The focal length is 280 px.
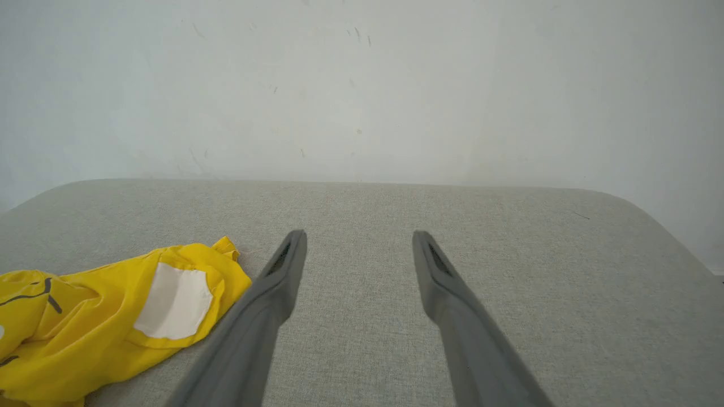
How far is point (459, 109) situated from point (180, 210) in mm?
482

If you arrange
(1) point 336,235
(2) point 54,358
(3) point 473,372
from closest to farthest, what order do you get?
(3) point 473,372 → (2) point 54,358 → (1) point 336,235

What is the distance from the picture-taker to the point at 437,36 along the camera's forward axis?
1.434 feet

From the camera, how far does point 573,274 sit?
28.4cm

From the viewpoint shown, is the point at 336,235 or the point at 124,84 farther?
the point at 124,84

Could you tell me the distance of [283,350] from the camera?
0.217 metres

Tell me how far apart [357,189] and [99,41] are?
1.971 feet

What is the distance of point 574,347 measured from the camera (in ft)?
0.722

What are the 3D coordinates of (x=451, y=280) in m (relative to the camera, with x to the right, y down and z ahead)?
(0.027, 0.017, 0.086)

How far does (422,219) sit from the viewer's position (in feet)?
1.190

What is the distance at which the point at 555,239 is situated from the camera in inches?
12.92

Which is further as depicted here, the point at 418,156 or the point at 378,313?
the point at 418,156

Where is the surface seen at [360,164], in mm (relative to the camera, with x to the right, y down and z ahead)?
(-7, -124, 581)

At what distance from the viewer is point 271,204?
1.337ft

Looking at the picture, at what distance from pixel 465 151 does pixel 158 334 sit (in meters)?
0.526

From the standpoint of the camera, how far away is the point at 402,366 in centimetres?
20.7

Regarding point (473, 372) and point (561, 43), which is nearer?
point (473, 372)

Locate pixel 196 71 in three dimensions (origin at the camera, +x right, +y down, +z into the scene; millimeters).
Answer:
(-321, -294, 527)

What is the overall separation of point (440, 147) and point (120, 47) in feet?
2.149

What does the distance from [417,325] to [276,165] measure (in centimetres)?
49.8

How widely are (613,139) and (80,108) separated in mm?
1108

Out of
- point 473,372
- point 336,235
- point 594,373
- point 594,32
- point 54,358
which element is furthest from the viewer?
point 594,32

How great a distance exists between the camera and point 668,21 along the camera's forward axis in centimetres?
37.3
